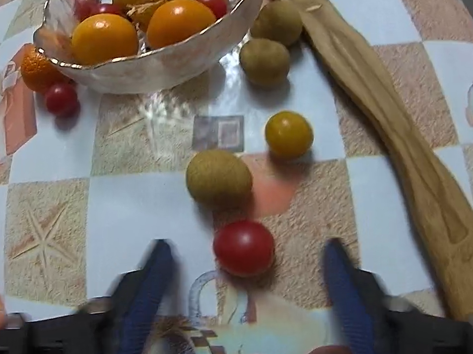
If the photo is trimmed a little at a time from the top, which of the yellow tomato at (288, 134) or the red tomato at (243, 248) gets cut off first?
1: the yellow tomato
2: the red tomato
1

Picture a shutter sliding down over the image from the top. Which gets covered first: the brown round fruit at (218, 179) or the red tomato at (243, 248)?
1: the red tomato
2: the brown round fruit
2

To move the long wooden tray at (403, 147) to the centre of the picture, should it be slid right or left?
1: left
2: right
1

